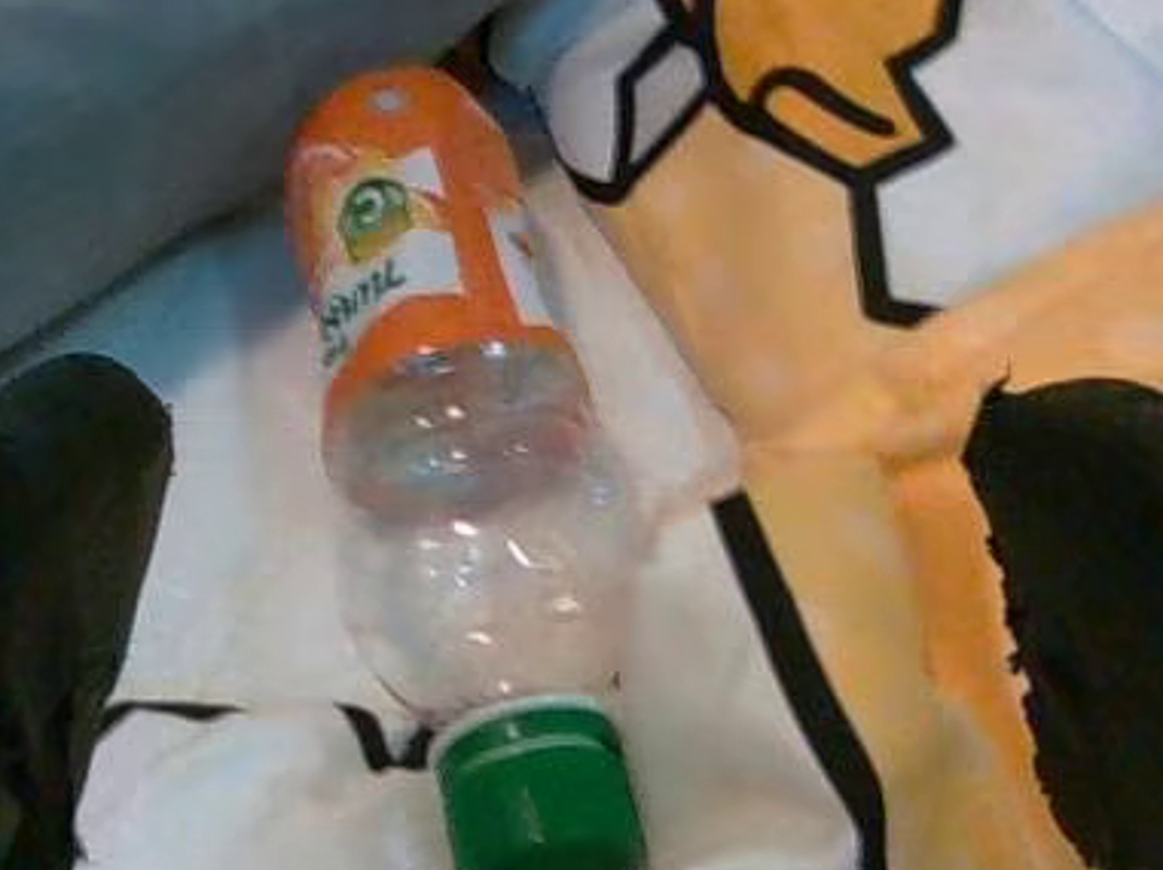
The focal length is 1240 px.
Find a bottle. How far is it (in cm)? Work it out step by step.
Position in the image: (468, 459)
Endpoints: (346, 503), (618, 466)
Span in pixels = √((618 - 346)² + (503 - 466)²) = 275 px
Real span ≈ 5.6 cm
Distance from the camera = focal length × real span / span in pixels = 1240 × 5.6 / 275 = 25.3 cm
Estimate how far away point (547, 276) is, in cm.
30.8
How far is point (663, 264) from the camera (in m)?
0.290
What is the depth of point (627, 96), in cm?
31.0
